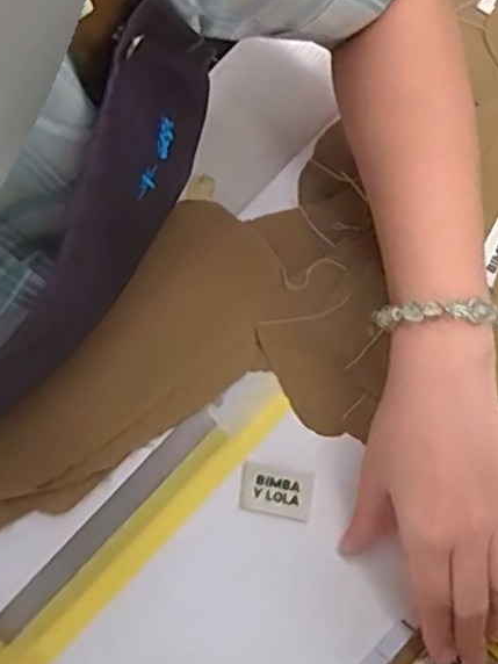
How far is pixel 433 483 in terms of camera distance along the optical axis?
35.0cm

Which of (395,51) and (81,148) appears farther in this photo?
(395,51)

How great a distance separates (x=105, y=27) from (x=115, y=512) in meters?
0.271

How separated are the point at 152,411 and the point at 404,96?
8.64 inches

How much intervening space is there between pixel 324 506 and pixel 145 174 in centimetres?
20.7

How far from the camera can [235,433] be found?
426 millimetres

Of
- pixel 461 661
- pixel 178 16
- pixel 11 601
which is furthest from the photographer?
pixel 11 601

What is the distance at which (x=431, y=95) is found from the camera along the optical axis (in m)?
0.356

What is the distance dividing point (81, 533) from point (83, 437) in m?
0.055

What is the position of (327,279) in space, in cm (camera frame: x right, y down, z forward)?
(4.5, -3.0, 42.1)

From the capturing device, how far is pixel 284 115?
0.464 meters

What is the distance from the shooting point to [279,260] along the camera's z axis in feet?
1.415

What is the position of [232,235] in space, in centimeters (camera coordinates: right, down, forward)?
(-0.9, -5.8, 44.6)

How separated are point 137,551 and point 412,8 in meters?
0.326

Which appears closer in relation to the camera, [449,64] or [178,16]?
[178,16]

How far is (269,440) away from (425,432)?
0.104m

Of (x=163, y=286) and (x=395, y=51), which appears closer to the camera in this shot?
(x=395, y=51)

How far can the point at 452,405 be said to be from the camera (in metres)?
0.344

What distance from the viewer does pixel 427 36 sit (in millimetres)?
358

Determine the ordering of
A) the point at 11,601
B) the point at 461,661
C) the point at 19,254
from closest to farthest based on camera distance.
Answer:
the point at 19,254 → the point at 461,661 → the point at 11,601

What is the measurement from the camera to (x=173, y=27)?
0.940 feet

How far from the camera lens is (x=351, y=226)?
1.405ft

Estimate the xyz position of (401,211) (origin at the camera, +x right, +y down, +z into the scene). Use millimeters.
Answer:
(75, -59, 362)
